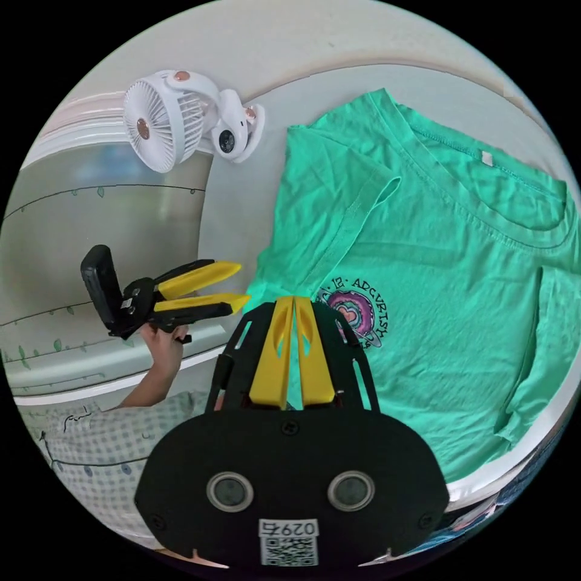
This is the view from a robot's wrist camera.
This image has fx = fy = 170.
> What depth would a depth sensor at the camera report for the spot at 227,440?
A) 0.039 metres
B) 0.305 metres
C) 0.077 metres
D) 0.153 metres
A) 0.039 metres
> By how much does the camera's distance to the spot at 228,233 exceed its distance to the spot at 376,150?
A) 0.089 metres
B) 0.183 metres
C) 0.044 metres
B) 0.183 metres
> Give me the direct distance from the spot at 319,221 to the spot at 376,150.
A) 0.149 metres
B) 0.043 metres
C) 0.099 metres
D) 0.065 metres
C) 0.099 metres
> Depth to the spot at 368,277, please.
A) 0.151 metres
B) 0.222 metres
A) 0.151 metres
